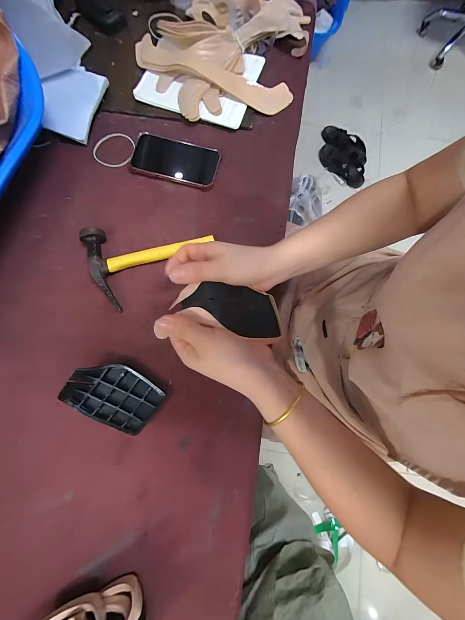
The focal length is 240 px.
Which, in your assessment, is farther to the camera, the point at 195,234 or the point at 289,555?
the point at 289,555

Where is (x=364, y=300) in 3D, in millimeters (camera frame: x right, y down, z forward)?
(186, -13, 337)

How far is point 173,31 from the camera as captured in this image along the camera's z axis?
427mm

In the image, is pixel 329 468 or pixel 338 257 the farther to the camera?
pixel 338 257

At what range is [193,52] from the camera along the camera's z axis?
0.424 metres

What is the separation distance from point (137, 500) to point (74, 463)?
0.106 m

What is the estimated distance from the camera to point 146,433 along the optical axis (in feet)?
1.097

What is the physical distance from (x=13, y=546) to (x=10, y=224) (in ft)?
1.545

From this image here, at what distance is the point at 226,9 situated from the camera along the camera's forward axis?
458 mm

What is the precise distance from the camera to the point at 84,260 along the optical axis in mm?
389

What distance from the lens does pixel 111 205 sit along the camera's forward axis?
404mm

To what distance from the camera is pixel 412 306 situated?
19.2 centimetres

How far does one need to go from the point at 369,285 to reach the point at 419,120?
168.1 cm

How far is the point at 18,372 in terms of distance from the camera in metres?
0.357

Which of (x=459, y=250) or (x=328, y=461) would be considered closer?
(x=459, y=250)

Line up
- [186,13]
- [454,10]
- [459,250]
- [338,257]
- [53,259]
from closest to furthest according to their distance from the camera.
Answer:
1. [459,250]
2. [338,257]
3. [53,259]
4. [186,13]
5. [454,10]

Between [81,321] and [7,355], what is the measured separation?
0.379 feet

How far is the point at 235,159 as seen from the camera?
1.387 feet

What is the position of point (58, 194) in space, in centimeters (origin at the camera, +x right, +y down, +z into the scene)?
(-29.3, -19.4, 40.3)

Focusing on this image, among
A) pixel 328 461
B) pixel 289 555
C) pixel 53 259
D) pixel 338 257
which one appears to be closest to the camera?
pixel 328 461

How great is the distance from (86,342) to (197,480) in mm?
258

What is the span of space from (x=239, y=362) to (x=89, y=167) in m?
0.440

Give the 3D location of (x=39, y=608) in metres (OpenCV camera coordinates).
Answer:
(-0.238, 0.369, 0.295)
